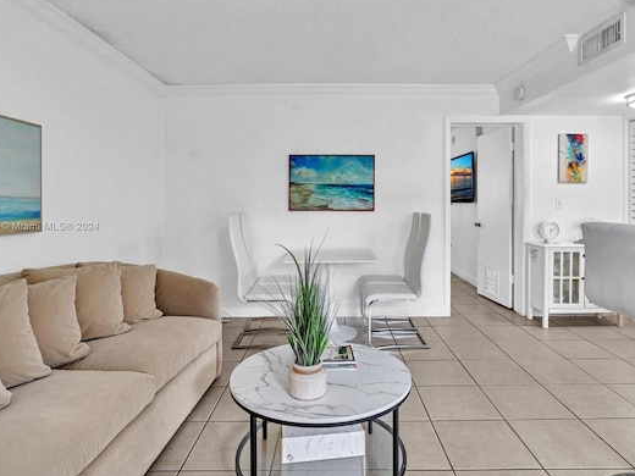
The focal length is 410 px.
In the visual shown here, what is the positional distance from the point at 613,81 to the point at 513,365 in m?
2.29

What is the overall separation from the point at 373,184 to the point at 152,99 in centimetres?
245

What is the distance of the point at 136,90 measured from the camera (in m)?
3.93

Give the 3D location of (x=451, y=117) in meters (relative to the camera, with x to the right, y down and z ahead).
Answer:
(1.45, -1.30, 4.35)

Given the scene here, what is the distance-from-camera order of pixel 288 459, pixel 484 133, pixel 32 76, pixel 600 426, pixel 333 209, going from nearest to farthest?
pixel 288 459
pixel 600 426
pixel 32 76
pixel 333 209
pixel 484 133

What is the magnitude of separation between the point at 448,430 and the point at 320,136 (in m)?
3.12

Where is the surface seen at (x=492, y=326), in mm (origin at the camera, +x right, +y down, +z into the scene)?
(1762, 886, 4088)

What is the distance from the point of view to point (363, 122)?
14.4 ft

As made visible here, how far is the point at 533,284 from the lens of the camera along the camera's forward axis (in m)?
4.28

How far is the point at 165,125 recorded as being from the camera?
451 cm

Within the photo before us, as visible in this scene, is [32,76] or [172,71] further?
[172,71]

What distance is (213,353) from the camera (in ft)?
9.11

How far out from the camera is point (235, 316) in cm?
458

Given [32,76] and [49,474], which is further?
[32,76]

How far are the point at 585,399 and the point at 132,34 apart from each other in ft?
13.2

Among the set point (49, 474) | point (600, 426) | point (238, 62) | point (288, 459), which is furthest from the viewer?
point (238, 62)

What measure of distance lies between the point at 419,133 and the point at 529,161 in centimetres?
123

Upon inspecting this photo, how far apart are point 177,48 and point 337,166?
188 centimetres

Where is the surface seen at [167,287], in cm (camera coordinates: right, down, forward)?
(-105, 35, 297)

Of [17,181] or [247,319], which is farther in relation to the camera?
[247,319]

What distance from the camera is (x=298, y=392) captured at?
1627 mm

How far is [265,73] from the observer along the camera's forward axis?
394 cm

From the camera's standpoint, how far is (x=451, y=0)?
2.50 metres
